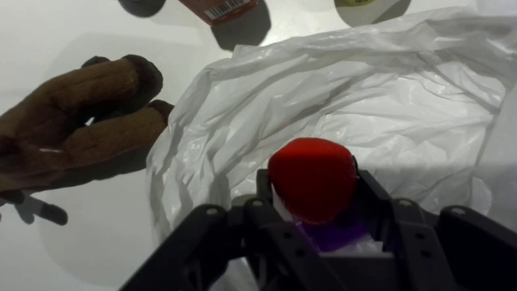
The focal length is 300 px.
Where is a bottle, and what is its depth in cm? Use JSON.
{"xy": [218, 11], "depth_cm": 19.8}
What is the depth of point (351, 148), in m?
0.221
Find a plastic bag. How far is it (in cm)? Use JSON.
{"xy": [392, 87], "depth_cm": 21.1}
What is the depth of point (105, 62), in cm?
23.2
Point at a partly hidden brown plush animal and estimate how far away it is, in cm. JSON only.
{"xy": [51, 144], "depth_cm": 18.6}
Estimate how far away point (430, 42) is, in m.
0.167
